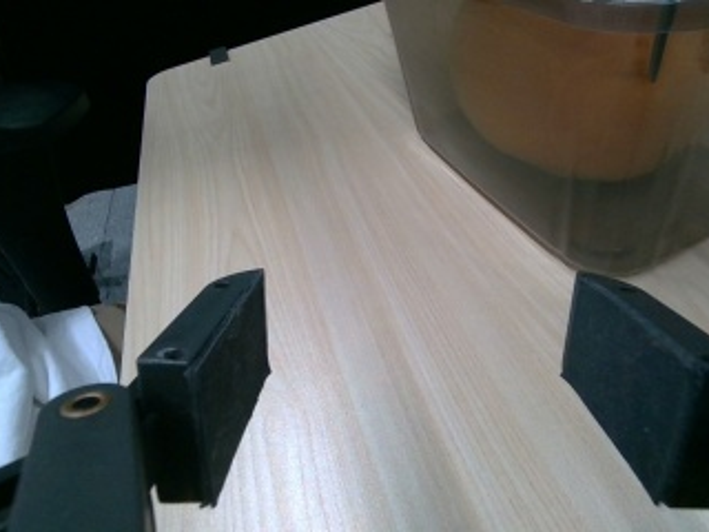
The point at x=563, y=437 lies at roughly 17 cm from the camera.
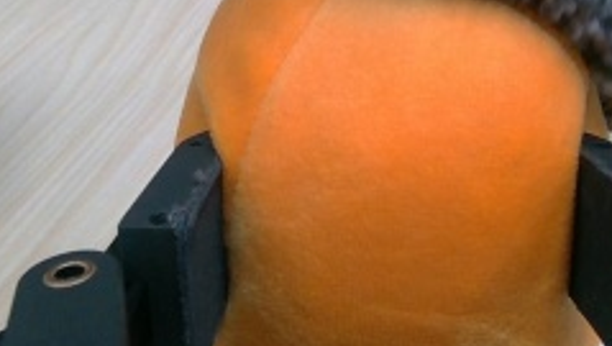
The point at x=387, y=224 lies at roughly 8 cm from the camera.
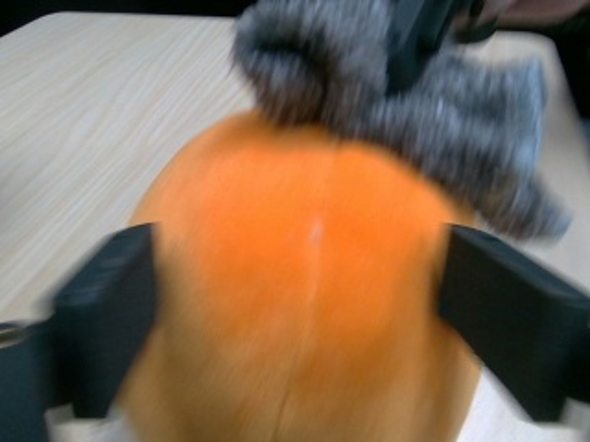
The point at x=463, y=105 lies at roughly 12 cm from the camera.
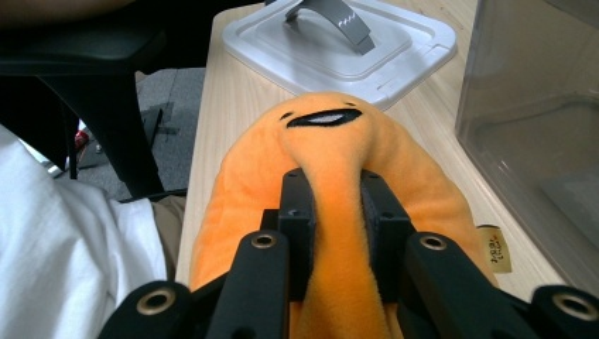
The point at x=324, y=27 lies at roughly 35 cm from the camera.
